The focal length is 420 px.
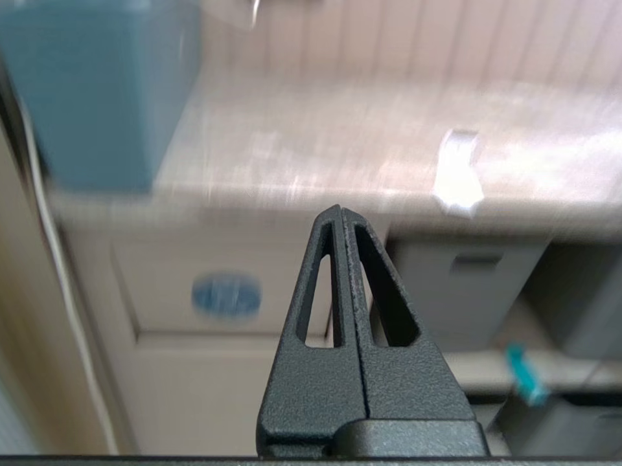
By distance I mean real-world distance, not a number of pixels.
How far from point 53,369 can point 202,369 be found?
0.727 ft

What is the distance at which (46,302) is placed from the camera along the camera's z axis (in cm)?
54.1

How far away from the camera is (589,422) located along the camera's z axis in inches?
36.46

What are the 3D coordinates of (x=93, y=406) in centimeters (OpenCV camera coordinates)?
(-36.0, 28.7, 68.9)

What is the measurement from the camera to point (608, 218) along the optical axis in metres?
0.520

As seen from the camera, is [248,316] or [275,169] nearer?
[275,169]

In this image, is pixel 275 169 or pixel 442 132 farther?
pixel 442 132

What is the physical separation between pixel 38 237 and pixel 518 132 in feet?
2.297

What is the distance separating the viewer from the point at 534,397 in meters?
0.771

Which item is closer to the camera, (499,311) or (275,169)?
(275,169)

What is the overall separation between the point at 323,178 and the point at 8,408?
530 millimetres

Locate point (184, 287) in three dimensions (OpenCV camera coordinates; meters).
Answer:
(-0.182, 0.078, 0.604)

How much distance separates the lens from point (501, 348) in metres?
0.864

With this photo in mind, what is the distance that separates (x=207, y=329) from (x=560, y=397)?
76.7 cm

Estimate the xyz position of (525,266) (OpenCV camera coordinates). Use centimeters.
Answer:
(34.7, 5.5, 69.1)

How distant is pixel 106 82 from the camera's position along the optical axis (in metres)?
0.373

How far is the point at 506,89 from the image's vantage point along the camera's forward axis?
2.977 ft

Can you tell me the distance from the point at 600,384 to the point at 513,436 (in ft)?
1.105

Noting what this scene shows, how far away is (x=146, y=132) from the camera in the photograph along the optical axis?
16.44 inches

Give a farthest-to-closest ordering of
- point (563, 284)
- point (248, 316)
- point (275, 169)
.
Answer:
point (563, 284) → point (248, 316) → point (275, 169)

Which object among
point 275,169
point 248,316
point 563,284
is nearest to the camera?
point 275,169

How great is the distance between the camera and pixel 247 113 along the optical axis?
666mm

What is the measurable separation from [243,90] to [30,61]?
17.17 inches
